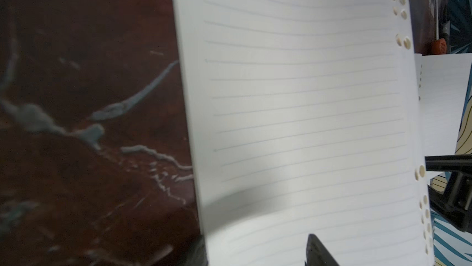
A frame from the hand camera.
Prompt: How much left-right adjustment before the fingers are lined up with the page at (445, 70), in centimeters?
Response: Right by 32.6 centimeters.

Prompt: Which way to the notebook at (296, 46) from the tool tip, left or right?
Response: Right.

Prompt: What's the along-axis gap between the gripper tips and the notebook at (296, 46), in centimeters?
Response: 5.9 centimeters.

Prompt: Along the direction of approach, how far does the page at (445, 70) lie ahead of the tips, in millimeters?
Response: 269 millimeters.

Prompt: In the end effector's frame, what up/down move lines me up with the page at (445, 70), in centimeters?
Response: Up by 3.8 centimeters.

